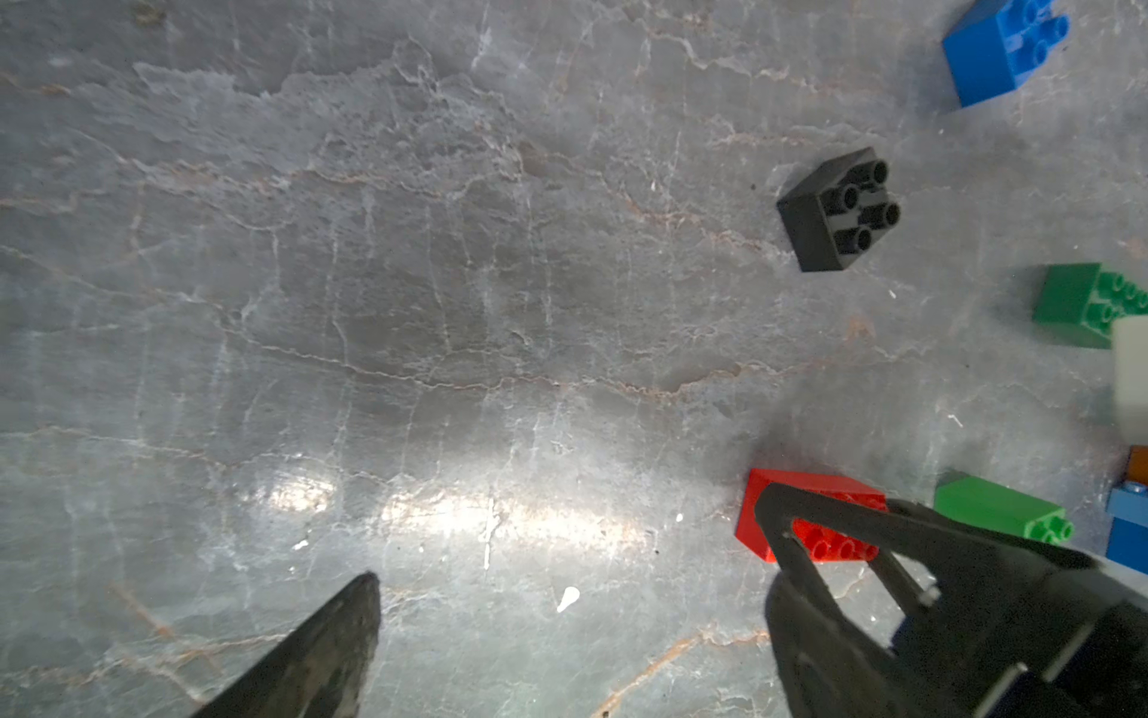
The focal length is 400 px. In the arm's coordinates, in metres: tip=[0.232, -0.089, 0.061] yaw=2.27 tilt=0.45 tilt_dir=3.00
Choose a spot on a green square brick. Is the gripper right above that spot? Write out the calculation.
Green square brick: pixel (974, 502)
Spot straight below the gripper: (519, 484)
Gap right in the image ≈ 0.241 m
Gap up in the image ≈ -0.041 m
Image right, in the arm's axes = (cos(yaw), sin(yaw)) = (cos(2.27), sin(2.27)) = (-0.644, 0.765)
Image up, in the arm's axes = (-sin(yaw), cos(yaw)) = (-0.765, -0.644)
Move = gap right · image right + gap up · image up = 0.241 · (-0.644, 0.765) + (-0.041) · (-0.765, -0.644) = (-0.124, 0.211) m
Target = tip + move = (0.232, -0.089) + (-0.124, 0.211) = (0.108, 0.122) m
Distance to move = √((-0.124)² + 0.211²) = 0.245 m
Lined up (within 0.02 m)? 0.245 ≥ 0.02, so no
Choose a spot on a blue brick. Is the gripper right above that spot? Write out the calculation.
Blue brick: pixel (1002, 40)
Spot straight below the gripper: (519, 484)
Gap right in the image ≈ 0.201 m
Gap up in the image ≈ 0.158 m
Image right, in the arm's axes = (cos(yaw), sin(yaw)) = (cos(2.27), sin(2.27)) = (-0.644, 0.765)
Image up, in the arm's axes = (-sin(yaw), cos(yaw)) = (-0.765, -0.644)
Move = gap right · image right + gap up · image up = 0.201 · (-0.644, 0.765) + 0.158 · (-0.765, -0.644) = (-0.250, 0.052) m
Target = tip + move = (0.232, -0.089) + (-0.250, 0.052) = (-0.018, -0.037) m
Distance to move = √((-0.250)² + 0.052²) = 0.255 m
Lined up (within 0.02 m)? 0.255 ≥ 0.02, so no
